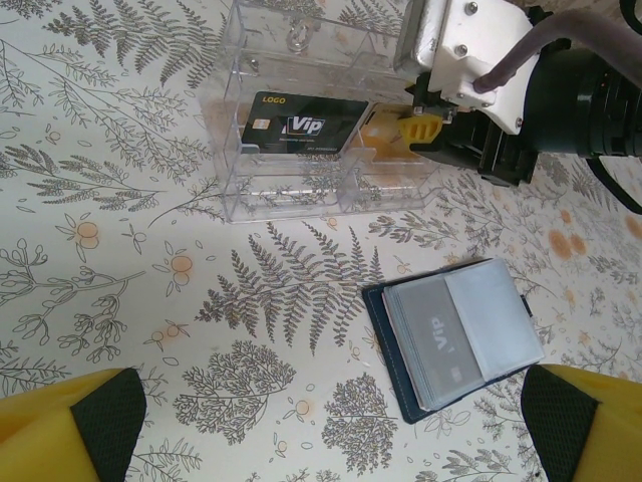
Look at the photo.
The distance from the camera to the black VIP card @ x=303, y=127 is 27.8 cm.
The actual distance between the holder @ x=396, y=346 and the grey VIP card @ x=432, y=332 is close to 3.6 cm.
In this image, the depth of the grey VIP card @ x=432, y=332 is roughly 31.2 cm.
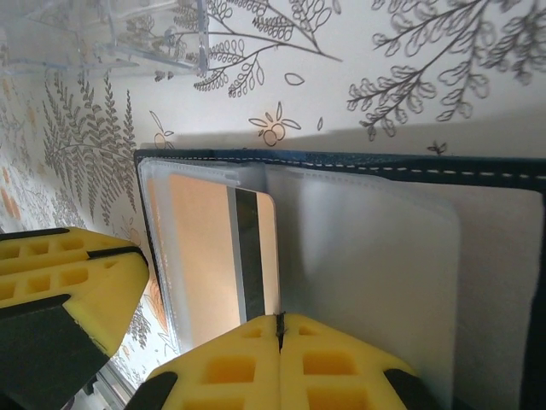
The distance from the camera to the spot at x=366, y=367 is 6.4 cm.
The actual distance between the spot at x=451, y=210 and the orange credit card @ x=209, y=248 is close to 7.5 cm.
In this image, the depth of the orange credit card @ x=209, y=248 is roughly 11.3 cm.
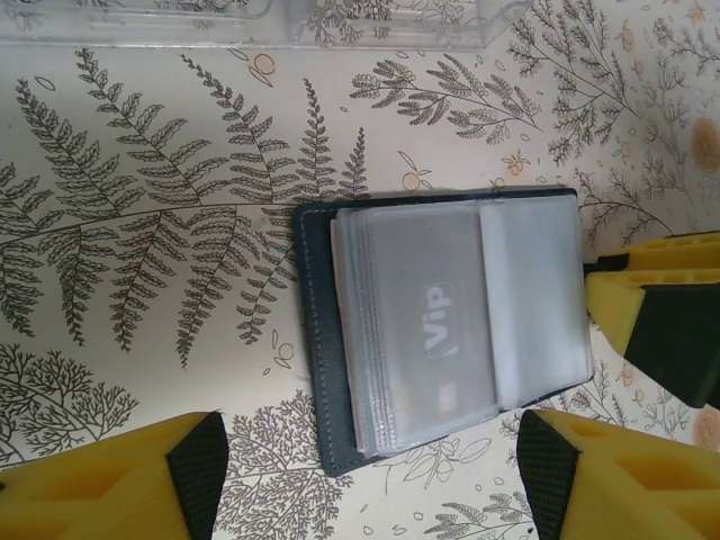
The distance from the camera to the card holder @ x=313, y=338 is 16.2 cm.
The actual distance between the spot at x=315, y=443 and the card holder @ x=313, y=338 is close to 4.1 cm.
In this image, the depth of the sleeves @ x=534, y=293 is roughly 20.6 cm.
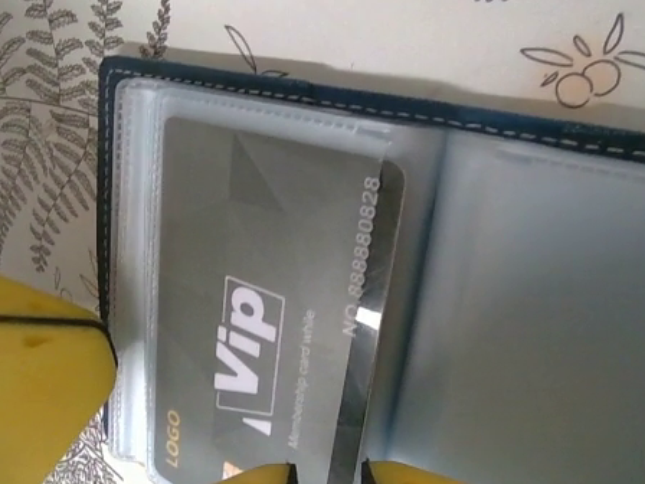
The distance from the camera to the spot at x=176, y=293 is 11.9 cm.
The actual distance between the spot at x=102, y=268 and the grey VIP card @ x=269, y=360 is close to 6.0 cm.
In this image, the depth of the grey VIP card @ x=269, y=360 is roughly 10.7 cm.
